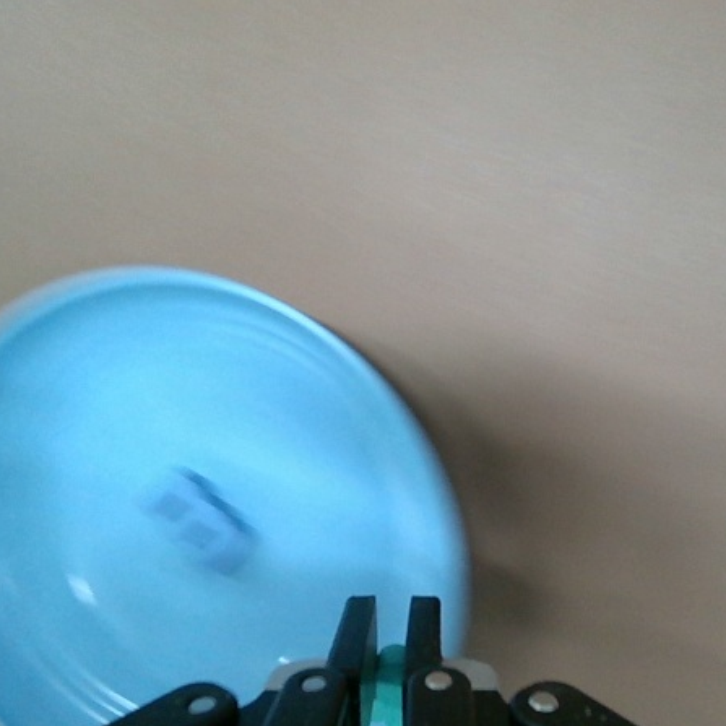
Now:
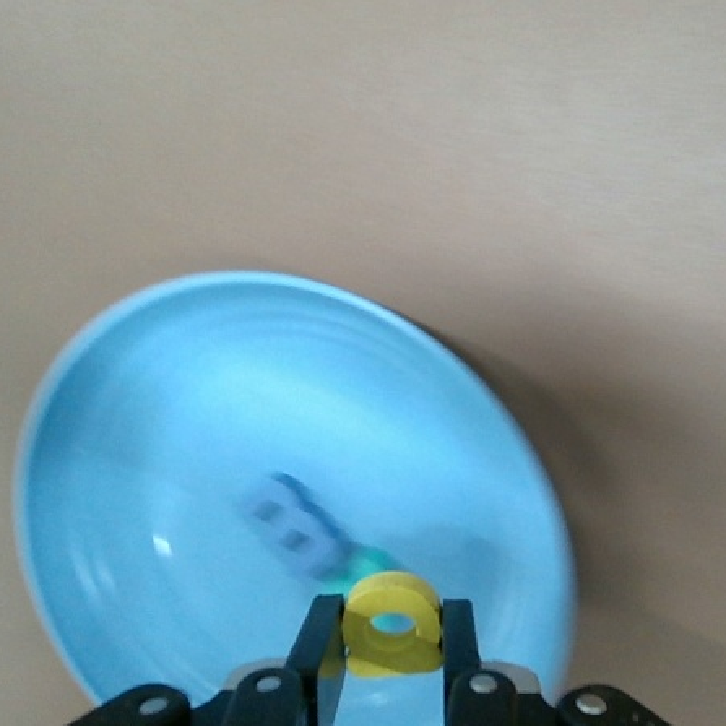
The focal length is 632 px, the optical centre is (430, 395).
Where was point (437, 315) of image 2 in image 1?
[333, 313]
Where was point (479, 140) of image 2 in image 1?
[364, 153]
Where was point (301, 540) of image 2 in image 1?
[208, 535]
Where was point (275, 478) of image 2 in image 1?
[181, 473]
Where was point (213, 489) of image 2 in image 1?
[121, 492]
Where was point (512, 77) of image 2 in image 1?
[391, 97]
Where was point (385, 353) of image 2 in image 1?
[284, 347]
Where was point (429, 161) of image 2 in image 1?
[320, 173]
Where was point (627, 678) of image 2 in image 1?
[527, 653]
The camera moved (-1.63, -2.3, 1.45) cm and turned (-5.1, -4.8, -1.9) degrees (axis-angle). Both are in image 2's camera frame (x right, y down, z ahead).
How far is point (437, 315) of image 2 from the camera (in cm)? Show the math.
Match in image 1: (333, 313)
Lens distortion: small
Corrected for the turn = (333, 313) rotated by (5.1, 4.8, 1.9) degrees = (389, 254)
Disparity in y = 254 − 315 = -61 px
Pixels from centre = 254 − 395 = -141 px
Depth = (focal length × move down − pixels from centre × move ahead) ÷ disparity = (632 × (-2.3) − (-141) × 1.45) ÷ (-61) = (-1453.6 − (-204.45)) ÷ (-61) = -1249.15 ÷ (-61) = 20.5 cm
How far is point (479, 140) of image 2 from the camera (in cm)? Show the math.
Match in image 1: (364, 153)
Lens distortion: small
Corrected for the turn = (364, 153) rotated by (5.1, 4.8, 1.9) degrees = (425, 86)
Disparity in x = 425 − 479 = -54 px
Pixels from centre = 425 − 430 = -5 px
Depth = (focal length × move right − pixels from centre × move ahead) ÷ disparity = (632 × (-1.63) − (-5) × 1.45) ÷ (-54) = (-1030.16 − (-7.25)) ÷ (-54) = -1022.91 ÷ (-54) = 18.9 cm
